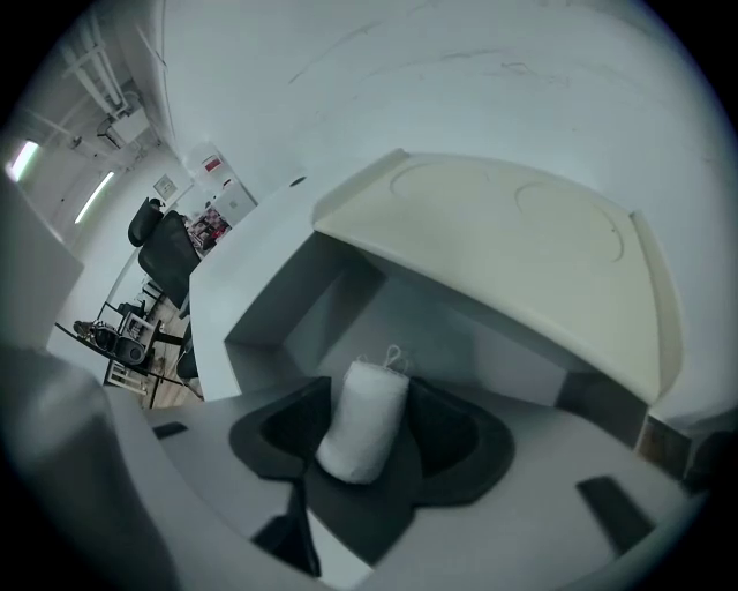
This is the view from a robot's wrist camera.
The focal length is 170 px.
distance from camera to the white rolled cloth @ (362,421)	8 centimetres.
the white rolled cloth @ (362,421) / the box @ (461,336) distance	9 centimetres.
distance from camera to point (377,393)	8 centimetres.
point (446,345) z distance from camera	11 centimetres.
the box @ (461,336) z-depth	11 centimetres.
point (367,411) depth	8 centimetres.
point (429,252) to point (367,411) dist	8 centimetres.
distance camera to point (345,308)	14 centimetres.
